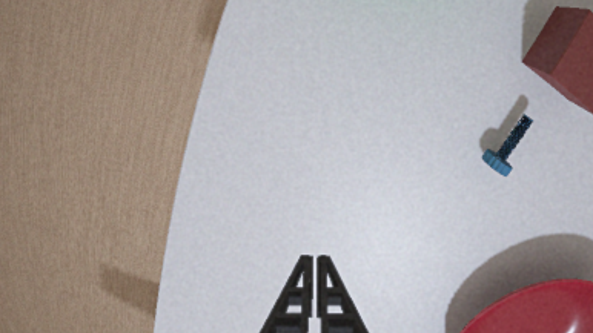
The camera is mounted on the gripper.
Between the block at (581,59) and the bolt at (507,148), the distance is 3.3 inches.
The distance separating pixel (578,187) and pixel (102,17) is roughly 55.8 inches.
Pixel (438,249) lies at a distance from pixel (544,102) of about 5.8 inches.
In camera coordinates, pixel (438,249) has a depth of 11.9 inches.
